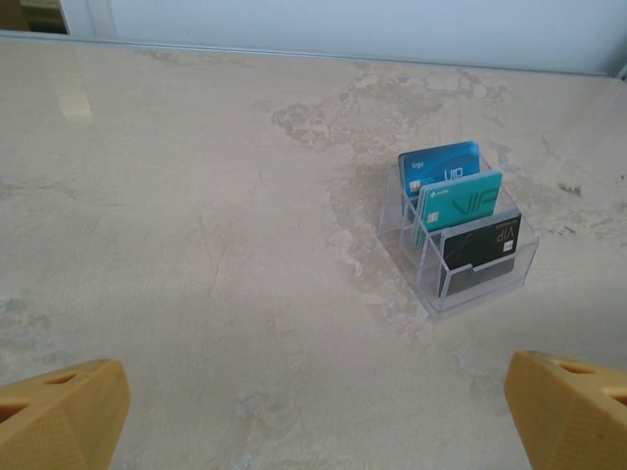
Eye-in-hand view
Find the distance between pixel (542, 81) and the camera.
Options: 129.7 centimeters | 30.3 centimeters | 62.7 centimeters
62.7 centimeters
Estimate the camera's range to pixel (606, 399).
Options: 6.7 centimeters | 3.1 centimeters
6.7 centimeters
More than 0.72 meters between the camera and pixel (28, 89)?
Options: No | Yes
No
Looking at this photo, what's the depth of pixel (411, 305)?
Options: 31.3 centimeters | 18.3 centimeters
31.3 centimeters
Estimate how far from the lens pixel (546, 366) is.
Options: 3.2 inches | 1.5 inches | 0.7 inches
3.2 inches
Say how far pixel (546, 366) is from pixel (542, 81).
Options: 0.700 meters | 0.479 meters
0.700 meters
